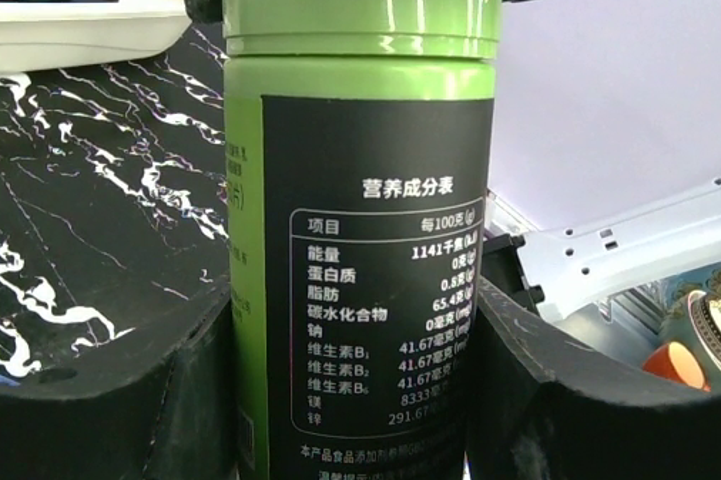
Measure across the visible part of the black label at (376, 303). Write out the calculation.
True size ≈ 3.6 cm
Opposite edges: (268, 302), (473, 305)
Size in pixels = √((473 − 268)² + (305 − 302)²) = 205 px
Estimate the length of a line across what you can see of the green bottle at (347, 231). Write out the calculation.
True size ≈ 4.5 cm
Opposite edges: (230, 231), (482, 231)
Size in pixels = 482 − 230 = 252 px
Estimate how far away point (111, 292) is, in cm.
40.3
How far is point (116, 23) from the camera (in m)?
0.464
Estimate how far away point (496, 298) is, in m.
0.114
